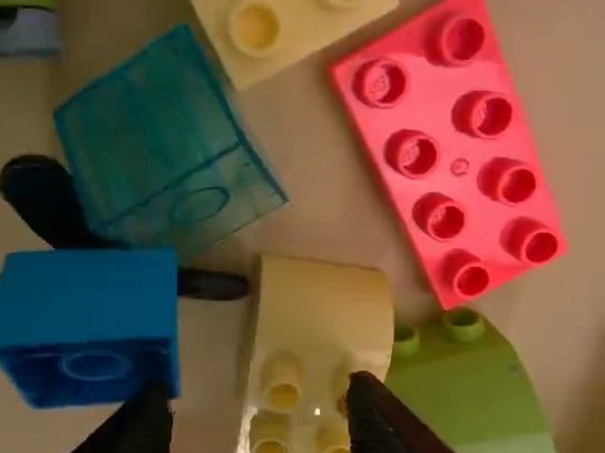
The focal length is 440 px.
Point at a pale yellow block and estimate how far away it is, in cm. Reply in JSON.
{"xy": [325, 316], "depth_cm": 9.6}
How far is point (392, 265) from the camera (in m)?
0.111
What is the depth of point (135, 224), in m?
0.087
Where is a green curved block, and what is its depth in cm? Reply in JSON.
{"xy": [482, 399], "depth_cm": 9.9}
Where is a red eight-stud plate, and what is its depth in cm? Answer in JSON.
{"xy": [456, 148], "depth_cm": 9.1}
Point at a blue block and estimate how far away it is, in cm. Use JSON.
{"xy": [84, 323], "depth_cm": 7.9}
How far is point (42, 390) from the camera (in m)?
0.090
